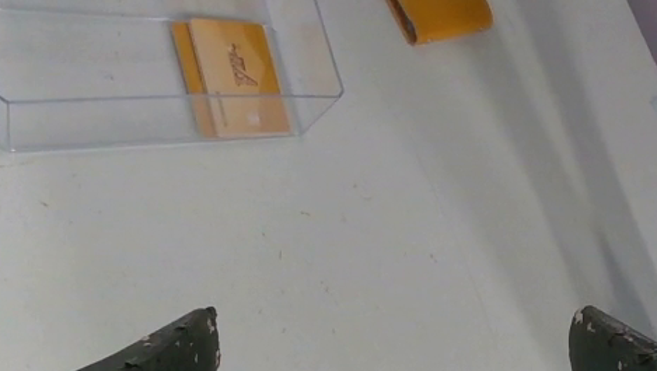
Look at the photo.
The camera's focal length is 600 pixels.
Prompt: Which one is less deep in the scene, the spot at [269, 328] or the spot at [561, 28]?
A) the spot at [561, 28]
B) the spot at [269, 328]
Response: B

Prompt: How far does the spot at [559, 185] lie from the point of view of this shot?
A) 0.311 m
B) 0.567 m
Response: B

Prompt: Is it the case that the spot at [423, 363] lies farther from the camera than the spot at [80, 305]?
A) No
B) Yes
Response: B

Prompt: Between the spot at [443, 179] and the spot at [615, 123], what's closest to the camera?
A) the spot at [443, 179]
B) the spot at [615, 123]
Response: A

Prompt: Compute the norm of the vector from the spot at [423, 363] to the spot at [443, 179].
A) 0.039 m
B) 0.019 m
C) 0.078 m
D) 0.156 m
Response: D

